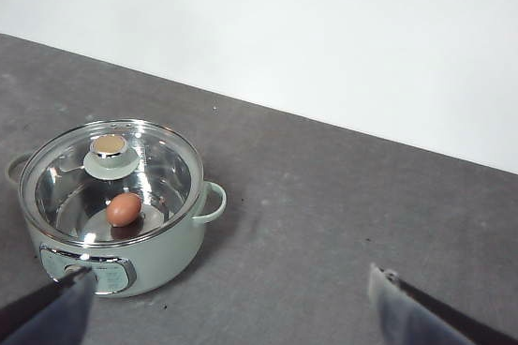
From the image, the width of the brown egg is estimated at 4.6 centimeters.
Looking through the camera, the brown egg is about 59.7 centimeters away.
